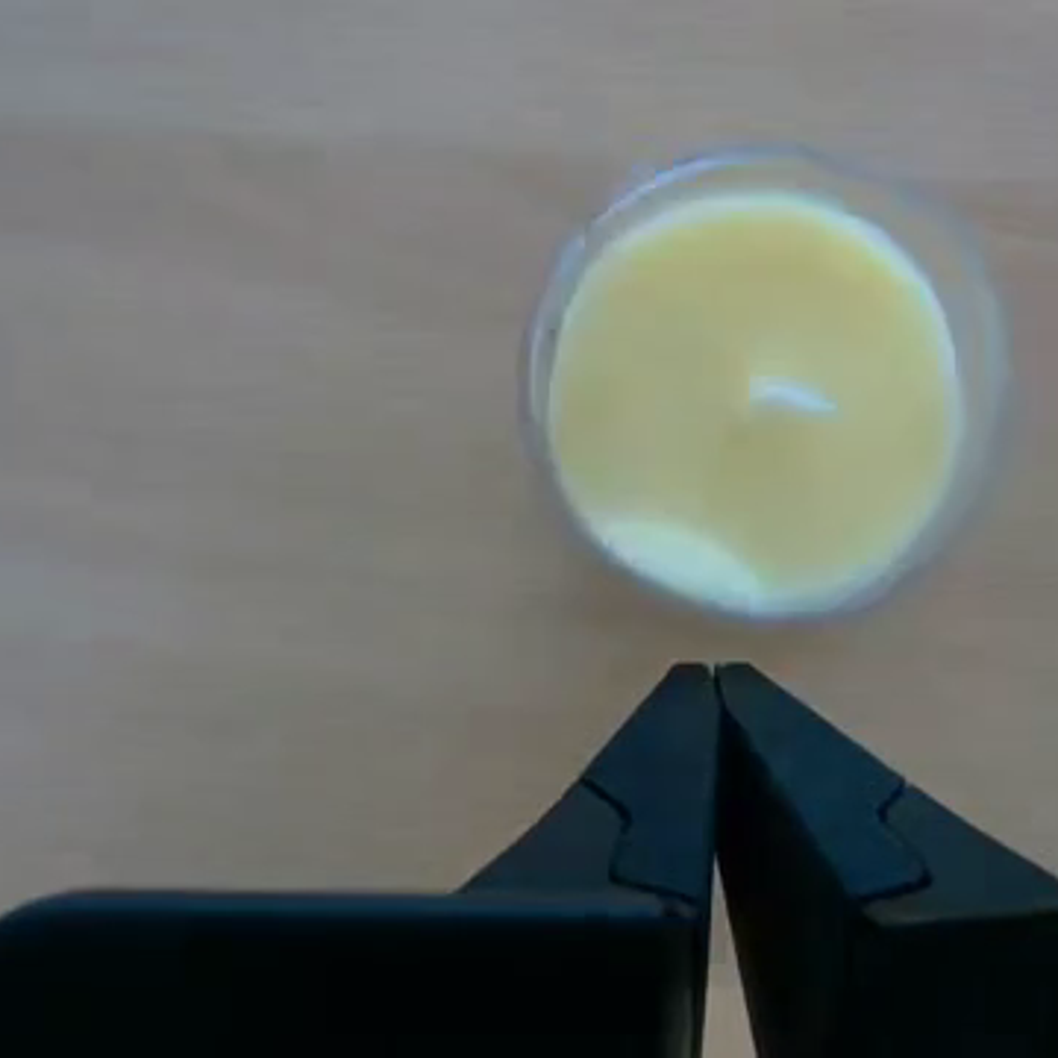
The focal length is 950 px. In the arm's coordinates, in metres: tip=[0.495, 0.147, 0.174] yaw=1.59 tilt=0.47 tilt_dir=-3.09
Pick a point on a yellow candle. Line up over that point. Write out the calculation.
Yellow candle: pixel (756, 392)
Spot straight below the gripper: (692, 694)
Error right in the picture ~ 0.006 m
Error up in the picture ~ 0.035 m
Picture right, in the arm's axes = (cos(yaw), sin(yaw)) = (cos(1.59), sin(1.59)) = (-0.019, 1.000)
Picture up, in the arm's axes = (-sin(yaw), cos(yaw)) = (-1.000, -0.019)
Move = error right * picture right + error up * picture up = 0.006 * (-0.019, 1.000) + 0.035 * (-1.000, -0.019) = (-0.035, 0.005) m
Goal = tip + move = (0.495, 0.147) + (-0.035, 0.005) = (0.460, 0.152) m
Distance to move = sqrt((-0.035)**2 + 0.005**2) = 0.035 m
Lined up before the move (within 0.02 m)? 0.035 >= 0.02, so no
